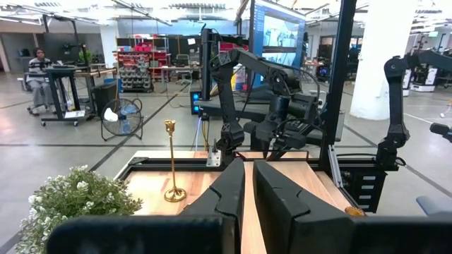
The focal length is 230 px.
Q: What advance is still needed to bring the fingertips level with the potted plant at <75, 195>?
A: 19.1 cm in the pointing direction.
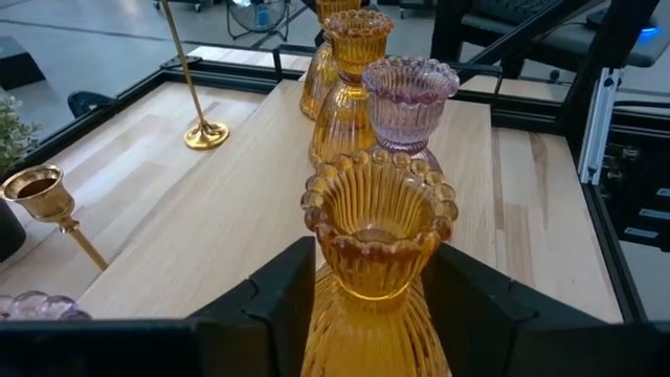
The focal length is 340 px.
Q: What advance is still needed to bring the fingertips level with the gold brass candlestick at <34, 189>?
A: 10.6 cm in the pointing direction.
